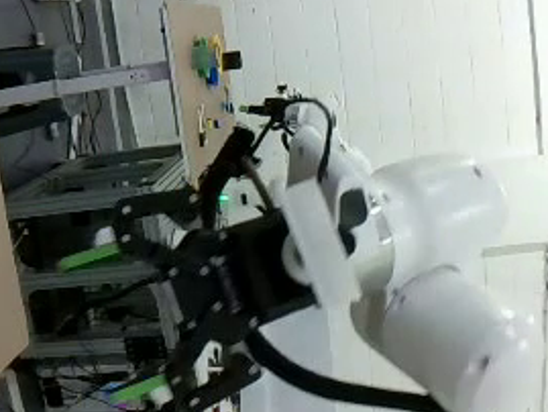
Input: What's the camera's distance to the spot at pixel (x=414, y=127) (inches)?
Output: Approximately 167.3 in.
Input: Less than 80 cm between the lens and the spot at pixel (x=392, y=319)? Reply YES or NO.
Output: YES.
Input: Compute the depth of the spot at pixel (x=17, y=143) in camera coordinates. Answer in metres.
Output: Depth: 2.988 m.
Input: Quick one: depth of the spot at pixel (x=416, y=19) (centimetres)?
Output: The depth is 409.2 cm.
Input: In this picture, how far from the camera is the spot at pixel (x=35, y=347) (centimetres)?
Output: The spot at pixel (x=35, y=347) sits about 271.1 cm away.
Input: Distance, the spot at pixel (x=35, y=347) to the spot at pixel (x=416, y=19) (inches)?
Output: Estimated: 107.7 in.
